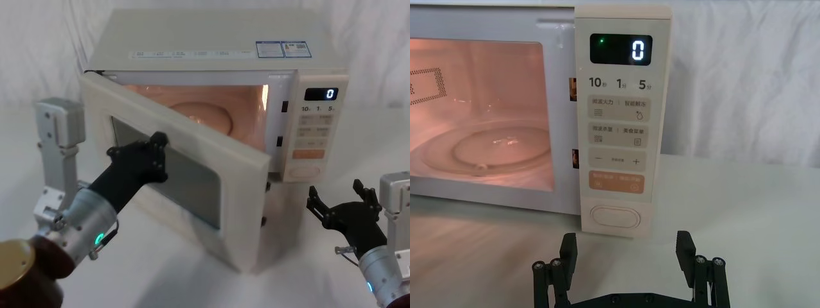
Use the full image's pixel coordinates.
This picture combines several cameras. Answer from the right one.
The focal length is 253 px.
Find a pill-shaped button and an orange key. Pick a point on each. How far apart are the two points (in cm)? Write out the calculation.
Pill-shaped button: at (615, 218), depth ≈ 28.8 cm
Orange key: at (616, 183), depth ≈ 26.8 cm
Gap across the image ≈ 4.2 cm
Depth gap = 28.8 − 26.8 = 2.0 cm
Straight-line distance = √(gap across the image² + depth gap²) = √(4.2² + 2.0²) = 4.7 cm
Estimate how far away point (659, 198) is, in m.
0.394
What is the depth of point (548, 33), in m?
0.215
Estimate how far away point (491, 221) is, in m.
0.332
